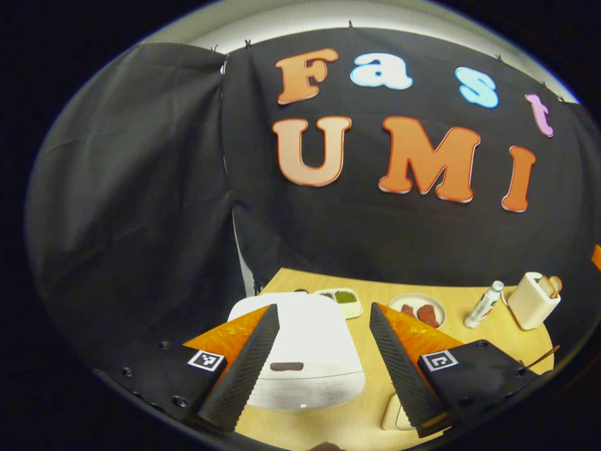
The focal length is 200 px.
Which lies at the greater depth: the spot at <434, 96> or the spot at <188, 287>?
spot at <188, 287>
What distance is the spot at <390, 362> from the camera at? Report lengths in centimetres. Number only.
8.1
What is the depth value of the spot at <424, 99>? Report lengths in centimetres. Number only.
44.6
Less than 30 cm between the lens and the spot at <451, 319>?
no
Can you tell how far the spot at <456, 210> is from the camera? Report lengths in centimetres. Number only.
53.4
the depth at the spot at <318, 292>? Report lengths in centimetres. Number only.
66.9
